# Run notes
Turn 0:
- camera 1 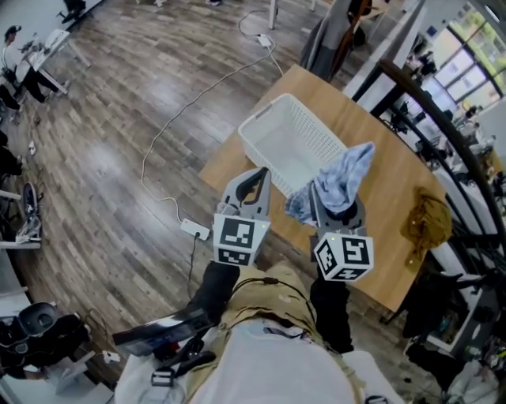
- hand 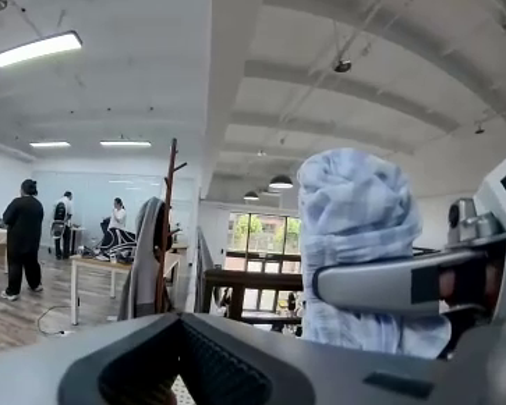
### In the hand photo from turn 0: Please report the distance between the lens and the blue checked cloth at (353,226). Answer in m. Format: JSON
{"estimate_m": 0.14}

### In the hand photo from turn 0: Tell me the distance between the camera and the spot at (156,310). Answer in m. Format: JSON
{"estimate_m": 1.00}

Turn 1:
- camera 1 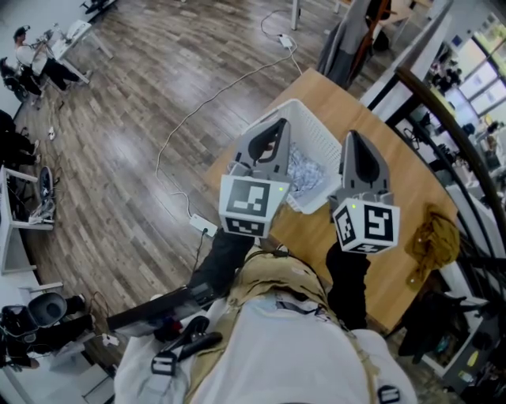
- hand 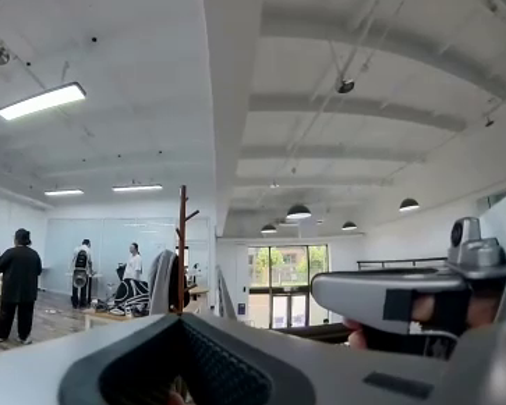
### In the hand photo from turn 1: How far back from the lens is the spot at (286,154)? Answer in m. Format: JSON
{"estimate_m": 4.94}

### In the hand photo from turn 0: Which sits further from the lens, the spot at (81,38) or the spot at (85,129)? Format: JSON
{"estimate": "spot at (85,129)"}

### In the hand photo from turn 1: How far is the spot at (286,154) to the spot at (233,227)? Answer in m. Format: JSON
{"estimate_m": 2.72}

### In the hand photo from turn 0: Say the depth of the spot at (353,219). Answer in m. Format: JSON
{"estimate_m": 0.14}

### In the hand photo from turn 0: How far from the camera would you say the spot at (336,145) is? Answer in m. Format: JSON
{"estimate_m": 5.80}

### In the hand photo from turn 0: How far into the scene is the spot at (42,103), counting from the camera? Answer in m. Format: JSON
{"estimate_m": 2.89}

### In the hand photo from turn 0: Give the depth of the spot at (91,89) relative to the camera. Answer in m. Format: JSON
{"estimate_m": 3.01}

